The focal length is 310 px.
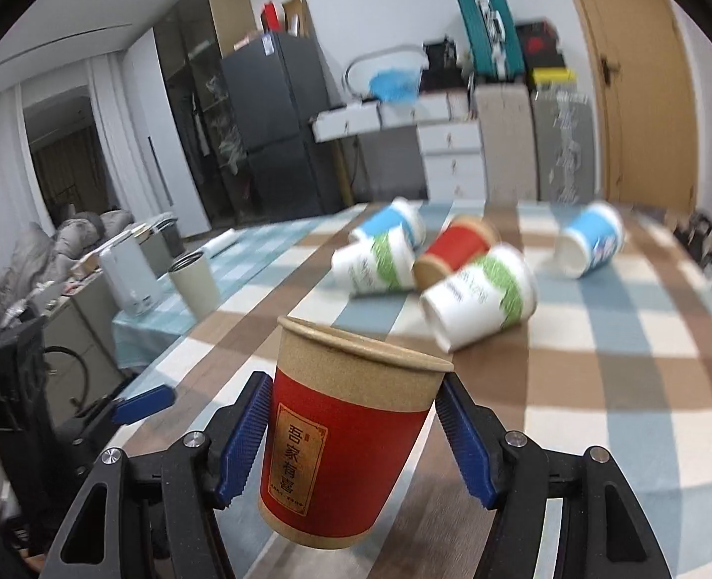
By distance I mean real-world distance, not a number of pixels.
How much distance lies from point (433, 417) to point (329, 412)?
0.456 ft

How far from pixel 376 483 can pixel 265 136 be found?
7.195 ft

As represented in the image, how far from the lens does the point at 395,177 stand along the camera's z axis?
2.161 m

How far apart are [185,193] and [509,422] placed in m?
3.192

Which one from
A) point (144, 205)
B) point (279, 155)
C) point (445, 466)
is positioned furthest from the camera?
point (144, 205)

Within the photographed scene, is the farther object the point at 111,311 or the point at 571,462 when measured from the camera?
the point at 111,311

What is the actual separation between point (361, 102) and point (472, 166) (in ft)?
2.462

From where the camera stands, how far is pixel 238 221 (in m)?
2.535

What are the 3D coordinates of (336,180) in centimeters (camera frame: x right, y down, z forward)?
(-14.4, -79.5, 214.4)

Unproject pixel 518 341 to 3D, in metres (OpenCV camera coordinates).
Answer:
(0.142, 0.044, 0.237)

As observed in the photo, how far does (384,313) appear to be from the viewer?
32.0 cm

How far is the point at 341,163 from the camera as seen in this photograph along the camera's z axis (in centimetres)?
208.9

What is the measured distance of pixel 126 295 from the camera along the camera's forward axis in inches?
25.87

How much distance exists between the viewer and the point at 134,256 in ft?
2.254

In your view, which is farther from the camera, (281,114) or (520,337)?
(281,114)

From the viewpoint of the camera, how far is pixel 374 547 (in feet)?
0.415

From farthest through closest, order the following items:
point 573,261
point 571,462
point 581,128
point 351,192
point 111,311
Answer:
1. point 351,192
2. point 581,128
3. point 111,311
4. point 573,261
5. point 571,462

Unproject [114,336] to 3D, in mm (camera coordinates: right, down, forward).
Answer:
(-762, 137, 737)

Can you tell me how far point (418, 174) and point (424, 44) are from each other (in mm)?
964

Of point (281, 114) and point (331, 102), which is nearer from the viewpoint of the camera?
point (281, 114)

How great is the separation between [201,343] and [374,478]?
32.6 cm

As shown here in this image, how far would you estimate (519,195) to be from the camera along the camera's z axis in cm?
150.1

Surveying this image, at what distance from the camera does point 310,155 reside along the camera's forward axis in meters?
1.863
